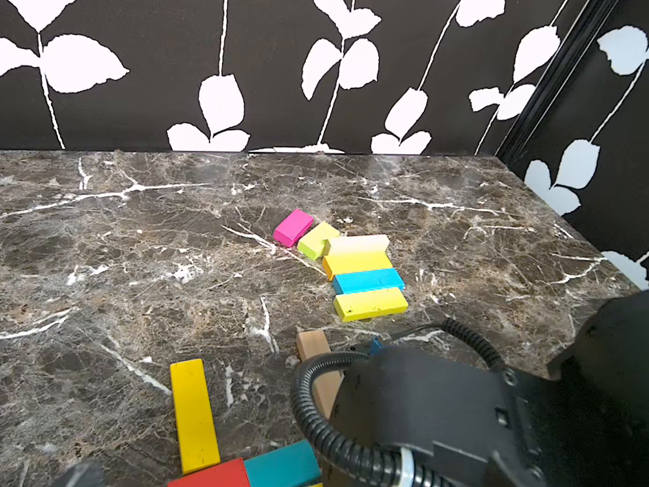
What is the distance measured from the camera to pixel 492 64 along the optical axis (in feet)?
2.597

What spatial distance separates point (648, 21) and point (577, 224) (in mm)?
335

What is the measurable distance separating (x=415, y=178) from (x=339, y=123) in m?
0.171

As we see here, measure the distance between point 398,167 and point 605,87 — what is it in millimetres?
400

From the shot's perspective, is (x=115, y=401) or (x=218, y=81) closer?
(x=115, y=401)

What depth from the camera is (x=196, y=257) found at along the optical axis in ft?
1.519

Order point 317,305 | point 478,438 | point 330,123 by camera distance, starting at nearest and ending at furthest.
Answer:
point 478,438
point 317,305
point 330,123

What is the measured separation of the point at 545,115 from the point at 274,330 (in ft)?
2.540

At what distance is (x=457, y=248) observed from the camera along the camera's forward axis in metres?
0.626

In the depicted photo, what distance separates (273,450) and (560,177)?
0.804 meters

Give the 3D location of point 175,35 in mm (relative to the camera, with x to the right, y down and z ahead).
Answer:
(-211, -274, 540)

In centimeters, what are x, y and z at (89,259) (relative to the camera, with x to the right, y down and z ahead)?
(-26.6, 1.7, 41.6)

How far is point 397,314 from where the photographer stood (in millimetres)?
492

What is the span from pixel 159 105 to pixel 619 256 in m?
0.847

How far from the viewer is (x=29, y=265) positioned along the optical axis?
1.275 feet

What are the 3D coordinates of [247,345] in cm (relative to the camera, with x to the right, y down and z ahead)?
(-8.2, 10.0, 40.0)

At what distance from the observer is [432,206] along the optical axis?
2.286ft

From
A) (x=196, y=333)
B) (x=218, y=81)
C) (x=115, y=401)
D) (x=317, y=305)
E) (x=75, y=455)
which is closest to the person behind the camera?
(x=75, y=455)

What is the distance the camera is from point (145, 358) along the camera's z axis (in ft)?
1.168

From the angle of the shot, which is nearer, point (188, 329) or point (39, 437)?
point (39, 437)

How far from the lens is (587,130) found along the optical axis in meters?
0.817

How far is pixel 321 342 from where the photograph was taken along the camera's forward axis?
16.21 inches

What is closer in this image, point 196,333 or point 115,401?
point 115,401
